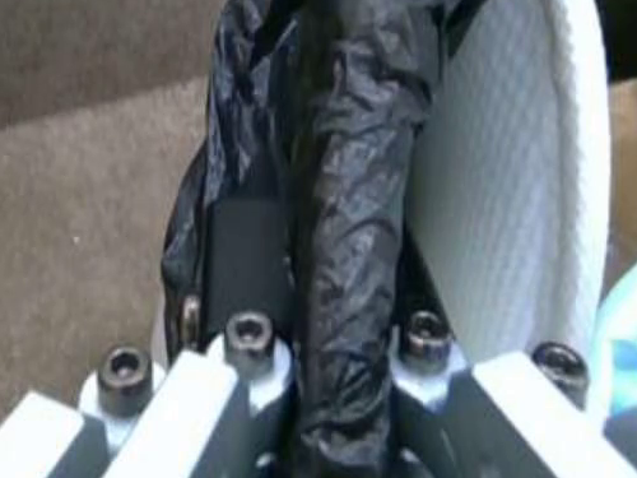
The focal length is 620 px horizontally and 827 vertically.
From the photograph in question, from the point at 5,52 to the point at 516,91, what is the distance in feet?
1.64

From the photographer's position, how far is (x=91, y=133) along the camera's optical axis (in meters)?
0.52

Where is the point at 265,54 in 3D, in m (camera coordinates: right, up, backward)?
(-0.011, 0.028, -0.125)

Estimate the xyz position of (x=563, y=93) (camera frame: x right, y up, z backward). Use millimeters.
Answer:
(45, 20, -121)

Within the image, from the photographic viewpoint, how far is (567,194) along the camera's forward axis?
0.399 ft

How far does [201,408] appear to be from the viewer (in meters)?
0.08

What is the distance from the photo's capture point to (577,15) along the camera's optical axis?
119mm

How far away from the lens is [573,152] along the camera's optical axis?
0.393 ft

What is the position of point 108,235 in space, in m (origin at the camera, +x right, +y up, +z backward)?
(-0.172, 0.002, -0.497)

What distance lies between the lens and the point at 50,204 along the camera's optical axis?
483 millimetres

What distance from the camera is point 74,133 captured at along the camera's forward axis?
1.684ft

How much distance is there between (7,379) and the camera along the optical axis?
424mm

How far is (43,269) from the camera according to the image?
0.46 m
